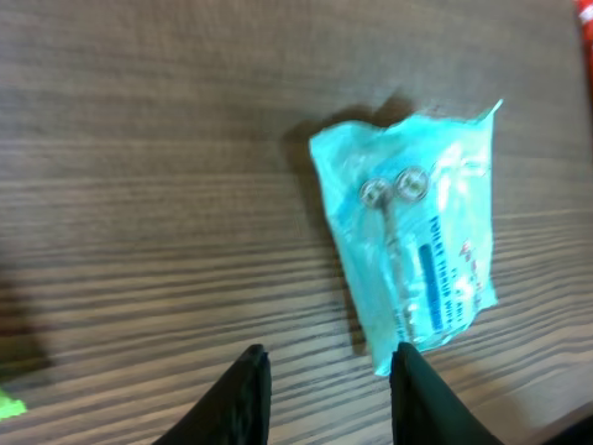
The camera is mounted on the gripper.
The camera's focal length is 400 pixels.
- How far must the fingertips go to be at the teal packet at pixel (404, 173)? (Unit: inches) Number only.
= 3.7
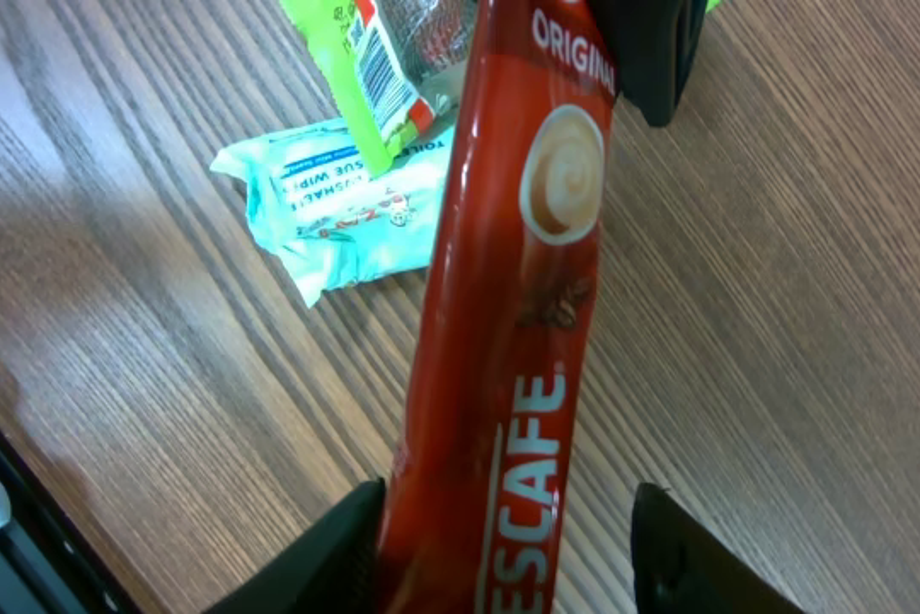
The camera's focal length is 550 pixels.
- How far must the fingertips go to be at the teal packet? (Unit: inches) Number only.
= 5.3
